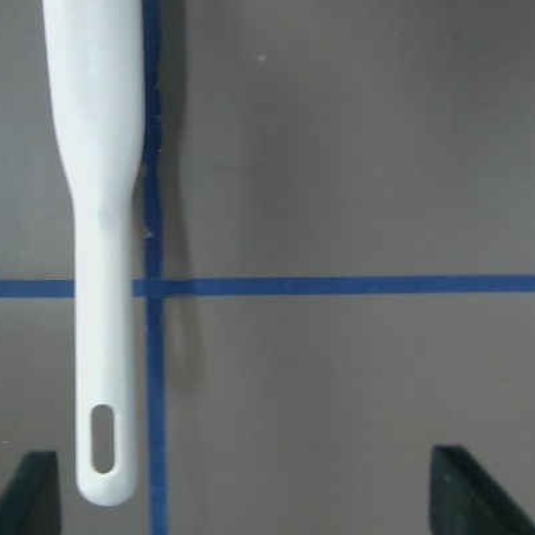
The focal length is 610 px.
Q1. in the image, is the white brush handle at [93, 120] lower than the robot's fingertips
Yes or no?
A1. no

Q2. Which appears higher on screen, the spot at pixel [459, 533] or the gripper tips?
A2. the gripper tips

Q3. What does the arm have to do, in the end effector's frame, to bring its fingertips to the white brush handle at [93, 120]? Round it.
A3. left 5 centimetres, then up 10 centimetres, then forward 10 centimetres

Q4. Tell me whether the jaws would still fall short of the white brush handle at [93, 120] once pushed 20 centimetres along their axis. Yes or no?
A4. no

